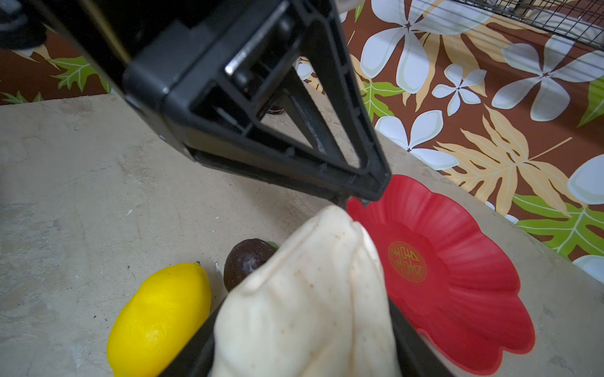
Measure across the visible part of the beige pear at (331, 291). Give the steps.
Actual size ≈ 5.4 cm
Edges: (231, 291), (386, 291)
Size in the image = 386 − 231 = 155 px
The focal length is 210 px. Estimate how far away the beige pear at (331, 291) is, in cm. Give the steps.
Depth = focal length × actual size ÷ size in the image = 210 × 5.4 ÷ 155 = 7.3 cm
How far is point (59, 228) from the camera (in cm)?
23.6
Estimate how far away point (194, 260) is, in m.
0.248
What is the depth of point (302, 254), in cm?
7.7
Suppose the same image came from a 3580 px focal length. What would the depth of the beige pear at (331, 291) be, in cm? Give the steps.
Depth = focal length × actual size ÷ size in the image = 3580 × 5.4 ÷ 155 = 124.7 cm
